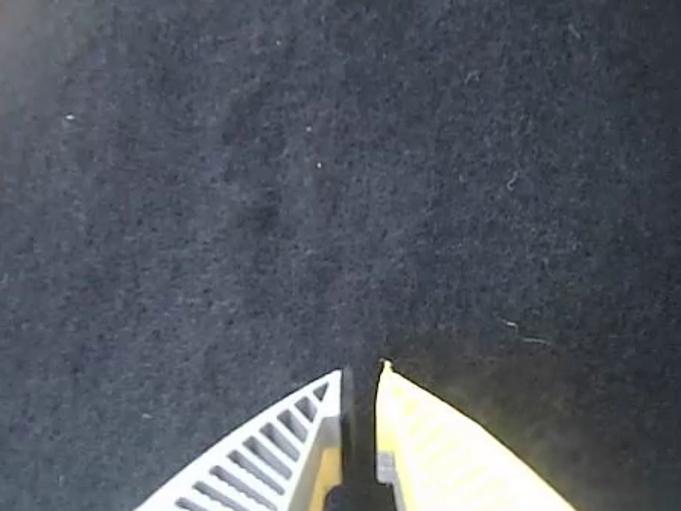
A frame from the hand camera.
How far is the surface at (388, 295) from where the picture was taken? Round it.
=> Roughly 5 inches from the viewpoint.
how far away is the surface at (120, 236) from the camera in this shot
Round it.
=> 6 inches, roughly.
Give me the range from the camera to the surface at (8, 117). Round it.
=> About 6 inches.
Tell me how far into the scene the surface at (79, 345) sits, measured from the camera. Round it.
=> 6 inches from the camera.
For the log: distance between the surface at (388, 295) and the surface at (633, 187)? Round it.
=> They're about 2 inches apart.
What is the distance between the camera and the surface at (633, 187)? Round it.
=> Its depth is about 5 inches.
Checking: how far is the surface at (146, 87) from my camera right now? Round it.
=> Looks like 6 inches.
